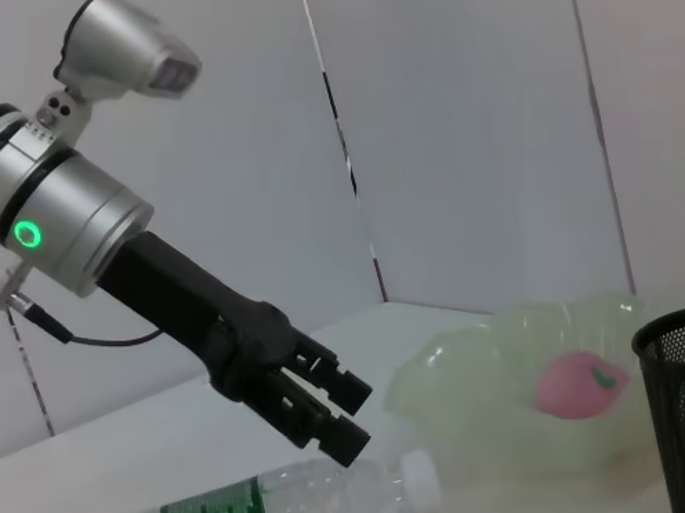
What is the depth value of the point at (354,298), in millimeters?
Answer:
1009 mm
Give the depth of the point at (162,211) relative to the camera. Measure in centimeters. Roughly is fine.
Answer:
90 cm
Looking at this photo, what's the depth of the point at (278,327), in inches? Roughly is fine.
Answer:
17 in
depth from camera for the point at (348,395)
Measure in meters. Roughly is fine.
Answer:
0.44 m
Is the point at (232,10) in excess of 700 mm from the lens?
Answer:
yes
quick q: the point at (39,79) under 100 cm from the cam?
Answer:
yes
